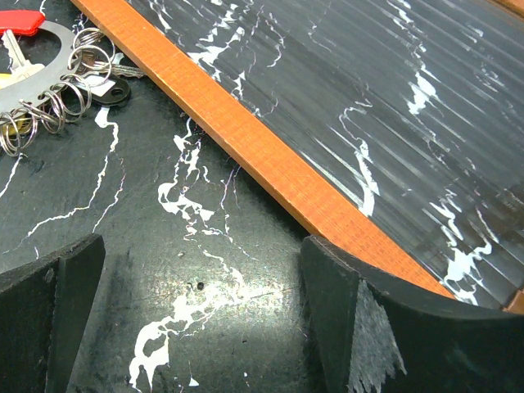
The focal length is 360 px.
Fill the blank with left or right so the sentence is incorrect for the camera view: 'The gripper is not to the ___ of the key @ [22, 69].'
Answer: Right
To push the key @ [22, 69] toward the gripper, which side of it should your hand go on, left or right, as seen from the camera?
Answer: Left
